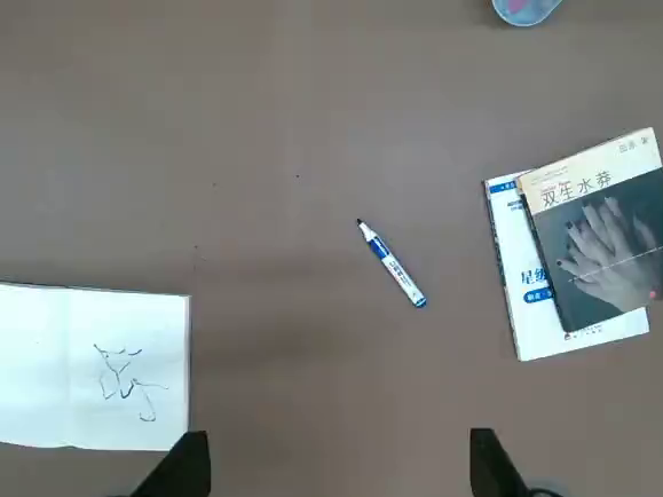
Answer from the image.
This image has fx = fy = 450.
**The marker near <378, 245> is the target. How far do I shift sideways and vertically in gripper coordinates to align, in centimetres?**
right: 2, up: 5

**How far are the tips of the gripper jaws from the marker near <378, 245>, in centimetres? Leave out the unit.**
40

